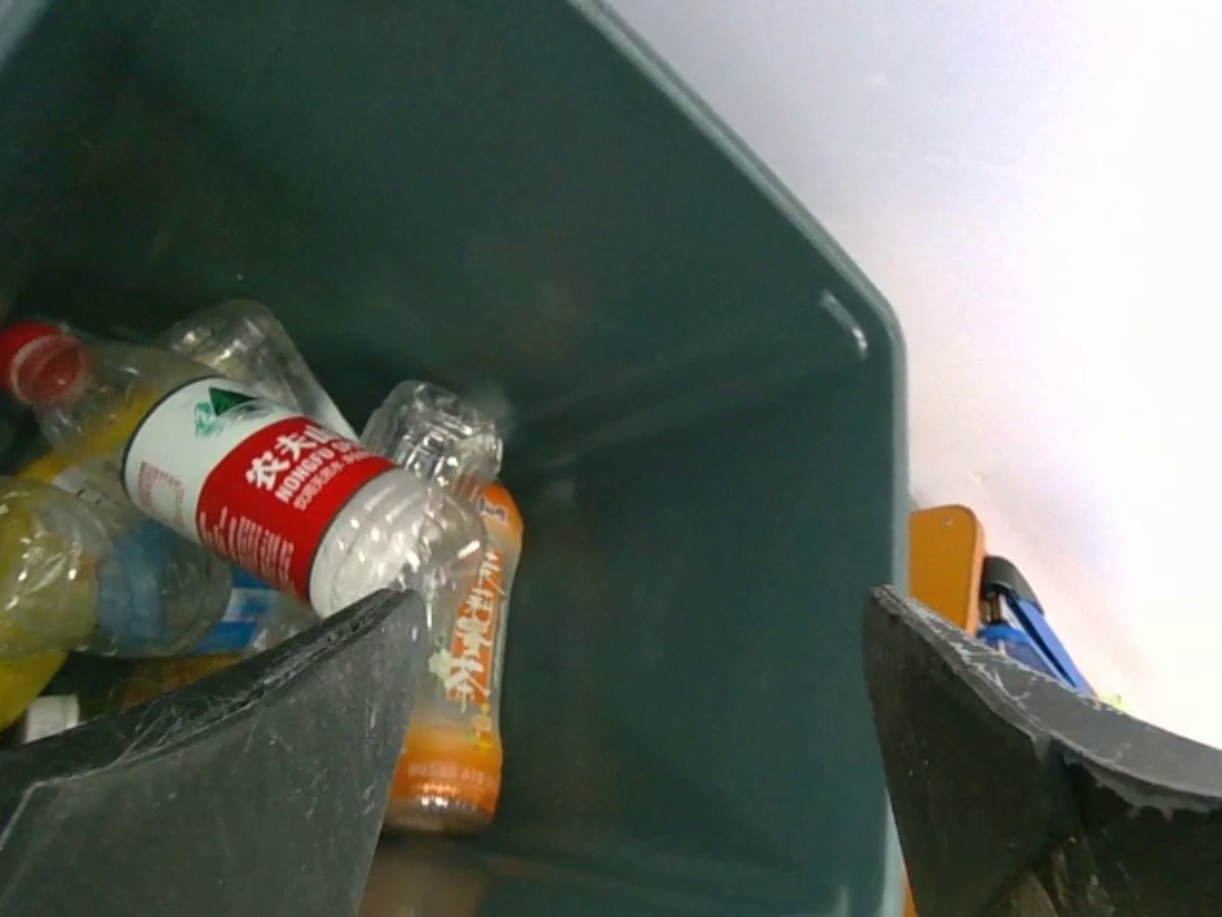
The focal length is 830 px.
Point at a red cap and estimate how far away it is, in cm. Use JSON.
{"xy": [37, 362], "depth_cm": 36.9}
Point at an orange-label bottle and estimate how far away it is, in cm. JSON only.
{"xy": [447, 778], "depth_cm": 37.1}
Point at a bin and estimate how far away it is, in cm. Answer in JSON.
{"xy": [436, 170], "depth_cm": 32.4}
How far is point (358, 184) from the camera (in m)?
0.333
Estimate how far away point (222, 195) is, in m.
0.342
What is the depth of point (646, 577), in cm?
40.9
